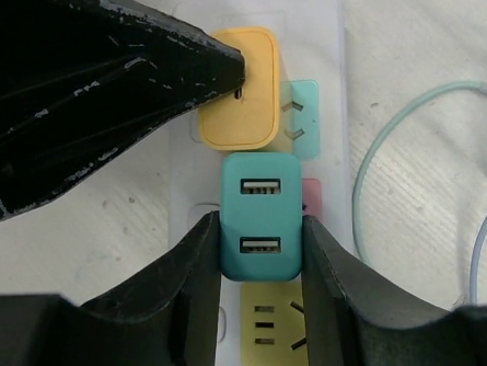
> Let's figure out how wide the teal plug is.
2.4 cm
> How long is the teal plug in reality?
3.8 cm
